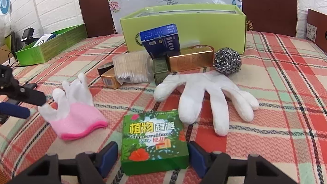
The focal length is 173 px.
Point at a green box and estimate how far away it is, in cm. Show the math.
Position in the image: (152, 141)
Endpoints: (121, 145), (185, 139)
Size in the image = √((185 − 121)² + (145 − 139)²) = 64 px
Real size ≈ 5.2 cm
Distance = focal length × real size / size in the image = 173 × 5.2 / 64 = 14.1 cm
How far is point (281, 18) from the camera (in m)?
0.392
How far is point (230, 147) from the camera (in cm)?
15.3
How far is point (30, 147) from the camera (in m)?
0.191
